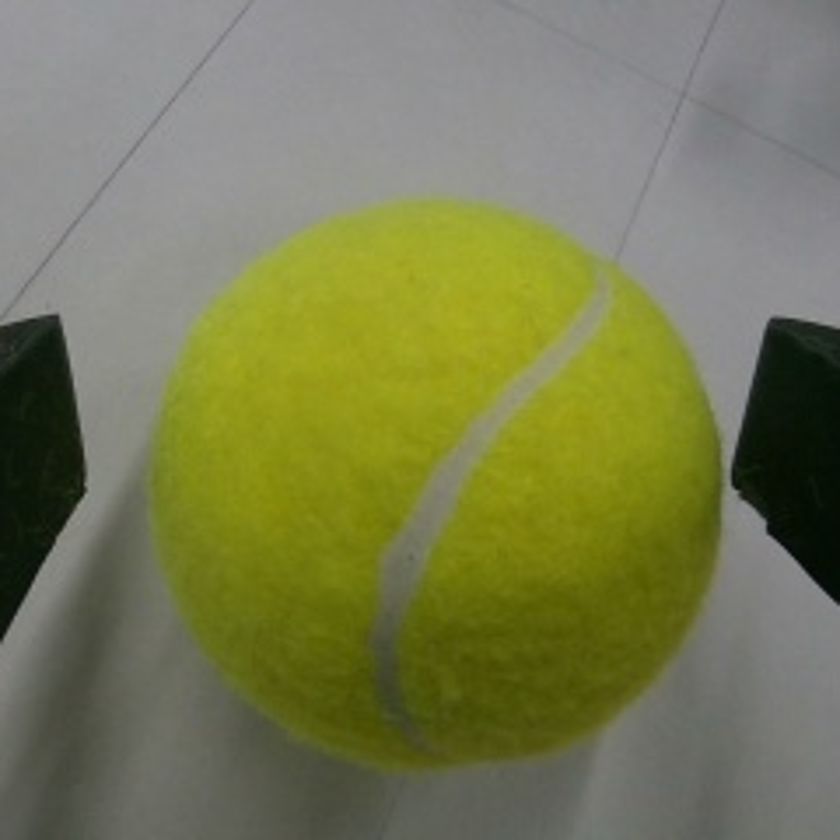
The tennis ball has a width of 2.3 inches.
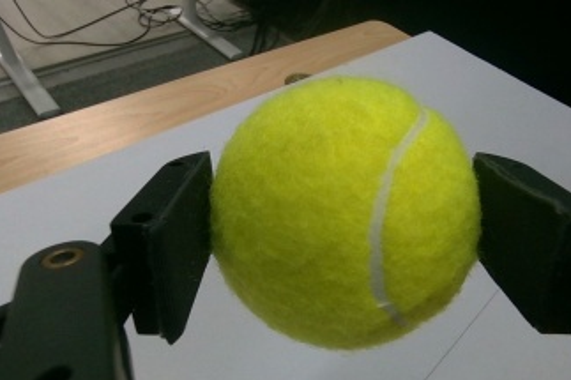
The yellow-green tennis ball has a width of 2.6 inches.
